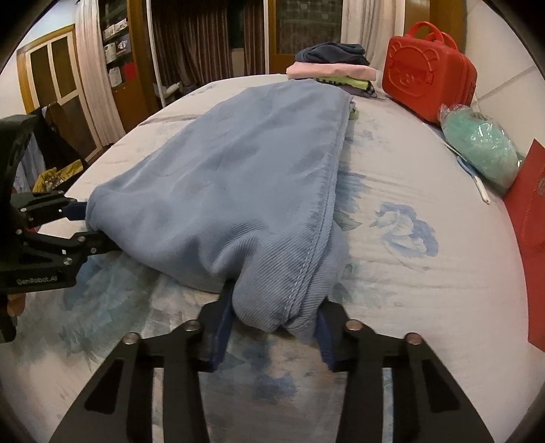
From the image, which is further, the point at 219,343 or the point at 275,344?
the point at 275,344

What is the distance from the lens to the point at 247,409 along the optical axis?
81 mm

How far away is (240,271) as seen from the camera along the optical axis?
10.7cm

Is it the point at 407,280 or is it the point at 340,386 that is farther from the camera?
the point at 407,280

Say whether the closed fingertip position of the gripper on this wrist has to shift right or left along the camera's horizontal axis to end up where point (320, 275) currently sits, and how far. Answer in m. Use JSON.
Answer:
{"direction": "right", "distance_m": 0.024}

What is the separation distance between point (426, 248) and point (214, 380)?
190 mm

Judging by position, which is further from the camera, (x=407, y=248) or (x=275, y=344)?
(x=407, y=248)

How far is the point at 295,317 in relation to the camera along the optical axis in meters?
0.09

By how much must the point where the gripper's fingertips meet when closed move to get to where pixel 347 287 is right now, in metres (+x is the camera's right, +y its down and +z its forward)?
(0.052, 0.003, 0.002)

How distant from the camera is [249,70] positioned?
126.14 inches

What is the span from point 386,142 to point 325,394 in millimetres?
324

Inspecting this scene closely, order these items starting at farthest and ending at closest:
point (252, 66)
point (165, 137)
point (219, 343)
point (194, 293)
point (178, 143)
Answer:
1. point (252, 66)
2. point (165, 137)
3. point (178, 143)
4. point (194, 293)
5. point (219, 343)

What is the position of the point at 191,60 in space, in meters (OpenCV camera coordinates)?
(-1.575, -3.432, 3.007)

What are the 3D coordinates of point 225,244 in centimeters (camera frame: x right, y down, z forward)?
(-2.4, 0.8, 11.1)

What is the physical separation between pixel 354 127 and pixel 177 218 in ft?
0.99

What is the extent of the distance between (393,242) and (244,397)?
0.15 metres

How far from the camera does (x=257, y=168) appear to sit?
16.2cm

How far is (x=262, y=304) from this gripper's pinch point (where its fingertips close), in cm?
3.7

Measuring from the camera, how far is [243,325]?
0.11m

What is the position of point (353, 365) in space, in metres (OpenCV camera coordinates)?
(0.031, 0.049, 0.061)

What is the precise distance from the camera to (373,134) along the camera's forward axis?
0.28m

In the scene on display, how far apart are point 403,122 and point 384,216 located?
1.095 ft

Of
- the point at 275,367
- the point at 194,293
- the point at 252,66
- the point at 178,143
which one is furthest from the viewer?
the point at 252,66

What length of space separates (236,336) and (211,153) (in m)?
0.15

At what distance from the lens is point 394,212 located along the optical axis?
174mm

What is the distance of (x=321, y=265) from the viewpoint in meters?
0.10

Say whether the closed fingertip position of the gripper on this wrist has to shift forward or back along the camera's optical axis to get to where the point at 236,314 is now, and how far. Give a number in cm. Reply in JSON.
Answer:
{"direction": "back", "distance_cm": 3.1}
